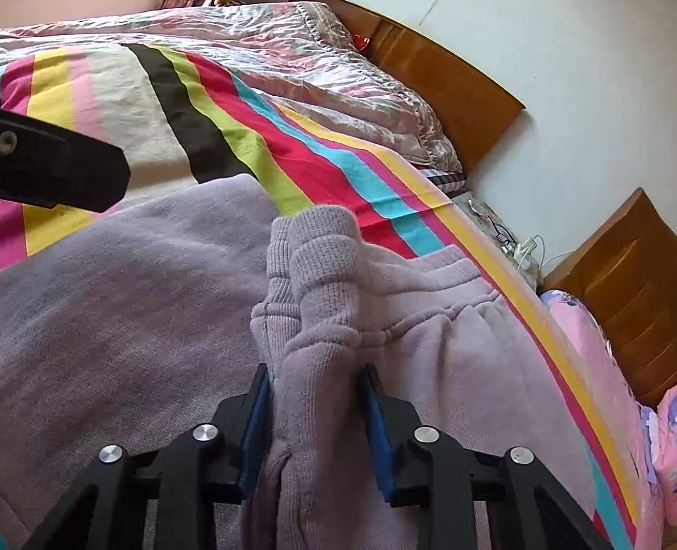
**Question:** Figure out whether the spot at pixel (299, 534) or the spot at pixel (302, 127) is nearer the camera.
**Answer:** It's the spot at pixel (299, 534).

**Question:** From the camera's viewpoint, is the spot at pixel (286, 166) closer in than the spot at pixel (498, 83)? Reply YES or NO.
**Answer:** YES.

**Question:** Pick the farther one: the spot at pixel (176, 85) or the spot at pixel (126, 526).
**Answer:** The spot at pixel (176, 85), I'd say.

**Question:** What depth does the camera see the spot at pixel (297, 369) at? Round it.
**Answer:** Roughly 10cm from the viewpoint.

